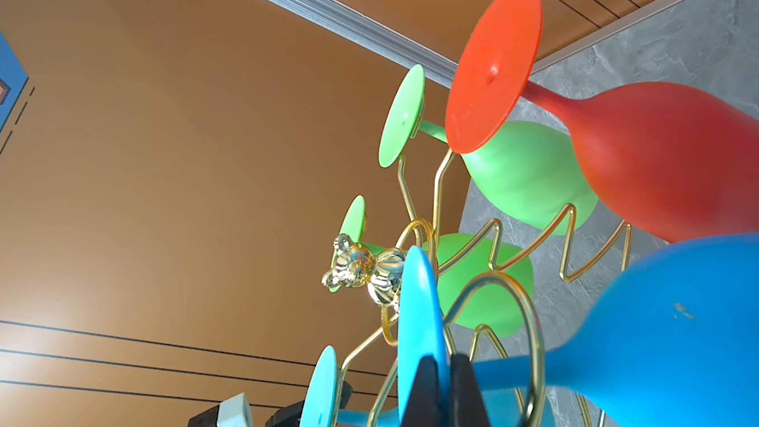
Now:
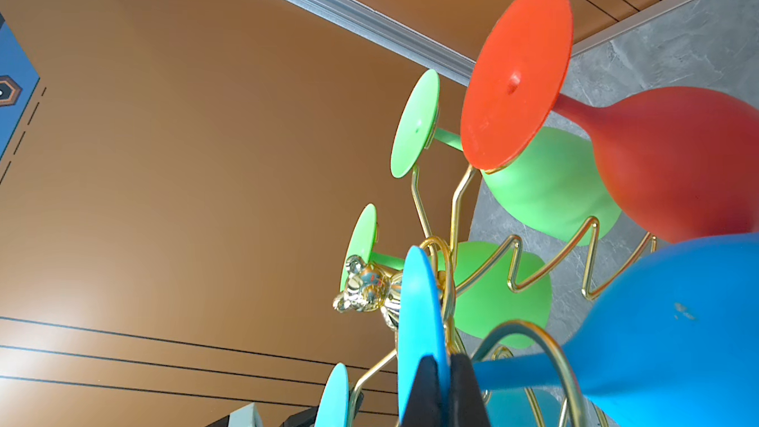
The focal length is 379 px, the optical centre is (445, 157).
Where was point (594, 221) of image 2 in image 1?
[571, 208]
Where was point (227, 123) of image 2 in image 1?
[217, 125]
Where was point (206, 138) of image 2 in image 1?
[196, 139]
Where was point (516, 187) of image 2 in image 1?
[497, 177]
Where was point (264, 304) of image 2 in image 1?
[253, 305]
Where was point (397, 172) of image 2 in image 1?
[384, 161]
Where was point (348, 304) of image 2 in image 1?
[337, 279]
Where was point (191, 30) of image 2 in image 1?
[183, 32]
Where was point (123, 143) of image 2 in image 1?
[112, 144]
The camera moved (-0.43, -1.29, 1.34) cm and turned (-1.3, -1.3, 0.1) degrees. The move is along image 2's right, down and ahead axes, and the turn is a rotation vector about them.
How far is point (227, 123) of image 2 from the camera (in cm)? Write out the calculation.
Same point in image 1: (217, 125)
Lens distortion: small
Corrected for the turn = (217, 125) rotated by (1.3, 1.3, -0.1) degrees = (228, 117)
Parallax in y = 117 − 123 = -6 px, too small to triangulate
Estimated depth ≈ 68.2 cm
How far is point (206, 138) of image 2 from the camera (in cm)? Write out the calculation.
Same point in image 1: (196, 139)
Lens distortion: small
Corrected for the turn = (196, 139) rotated by (1.3, 1.3, -0.1) degrees = (208, 131)
Parallax in y = 131 − 138 = -7 px, too small to triangulate
Estimated depth ≈ 66.7 cm
